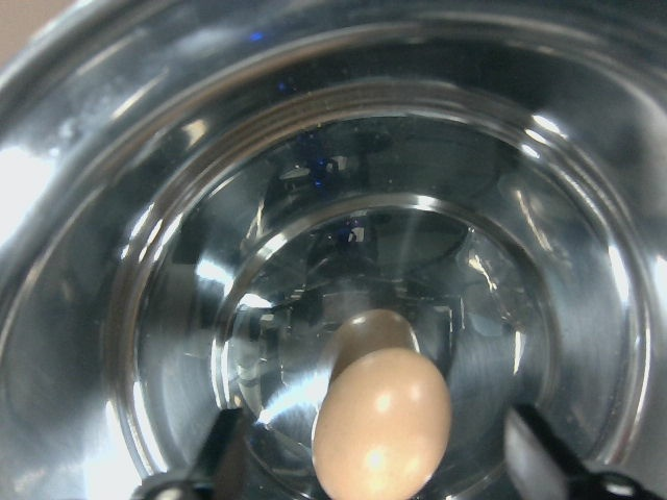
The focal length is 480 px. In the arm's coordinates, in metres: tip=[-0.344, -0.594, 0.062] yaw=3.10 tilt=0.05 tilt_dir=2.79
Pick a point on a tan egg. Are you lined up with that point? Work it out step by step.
Tan egg: at (380, 431)
Spot straight below the gripper: (373, 425)
Gap right in the picture ≈ 0.001 m
Gap up in the picture ≈ 0.004 m
Picture right, in the arm's axes = (cos(yaw), sin(yaw)) = (cos(3.10), sin(3.10)) = (-0.999, 0.042)
Picture up, in the arm's axes = (-sin(yaw), cos(yaw)) = (-0.042, -0.999)
Move = gap right * picture right + gap up * picture up = 0.001 * (-0.999, 0.042) + 0.004 * (-0.042, -0.999) = (-0.001, -0.004) m
Target = tip + move = (-0.344, -0.594) + (-0.001, -0.004) = (-0.345, -0.598) m
Distance to move = sqrt((-0.001)^2 + (-0.004)^2) = 0.004 m
Lined up (within 0.02 m)? 0.004 < 0.02, so yes
